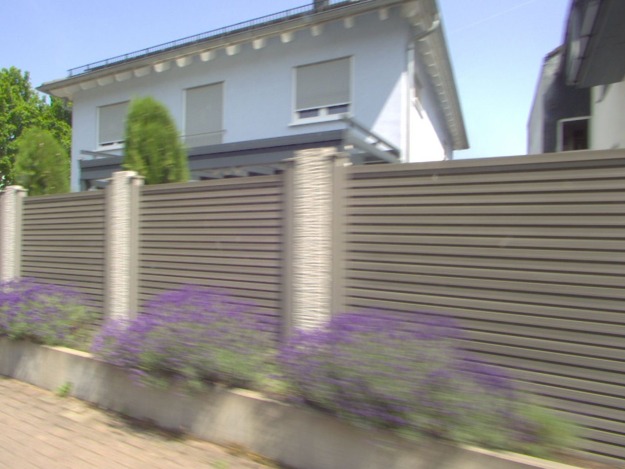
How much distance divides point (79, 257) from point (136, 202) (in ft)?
3.84

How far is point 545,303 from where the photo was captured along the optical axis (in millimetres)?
2609

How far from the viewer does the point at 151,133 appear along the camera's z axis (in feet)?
15.1

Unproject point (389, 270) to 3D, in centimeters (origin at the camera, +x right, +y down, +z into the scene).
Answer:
(55, 25, 305)

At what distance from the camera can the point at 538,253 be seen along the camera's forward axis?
2655 mm

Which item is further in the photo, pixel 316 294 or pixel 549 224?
pixel 316 294

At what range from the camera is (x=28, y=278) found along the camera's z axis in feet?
15.6

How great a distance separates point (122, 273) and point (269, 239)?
1868 millimetres

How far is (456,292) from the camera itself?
2851 mm

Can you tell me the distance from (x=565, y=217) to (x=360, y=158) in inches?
223

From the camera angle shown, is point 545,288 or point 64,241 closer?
point 545,288

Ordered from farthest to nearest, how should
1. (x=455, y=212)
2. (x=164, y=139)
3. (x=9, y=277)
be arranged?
(x=9, y=277)
(x=164, y=139)
(x=455, y=212)

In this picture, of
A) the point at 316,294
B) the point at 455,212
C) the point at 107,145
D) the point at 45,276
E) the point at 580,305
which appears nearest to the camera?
the point at 580,305

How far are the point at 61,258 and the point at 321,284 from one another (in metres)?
3.54

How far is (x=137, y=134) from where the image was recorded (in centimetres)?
455

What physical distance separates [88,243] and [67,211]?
0.59 metres

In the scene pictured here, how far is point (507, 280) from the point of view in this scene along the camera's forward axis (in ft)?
8.96

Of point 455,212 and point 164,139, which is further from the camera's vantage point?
point 164,139

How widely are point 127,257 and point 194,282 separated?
0.95m

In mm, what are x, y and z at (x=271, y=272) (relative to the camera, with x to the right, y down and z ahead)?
(-350, 313, 3504)

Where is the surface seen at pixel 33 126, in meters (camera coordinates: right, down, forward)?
(-4.06, -1.51, 5.75)

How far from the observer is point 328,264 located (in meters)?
3.25

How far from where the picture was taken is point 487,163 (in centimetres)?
279
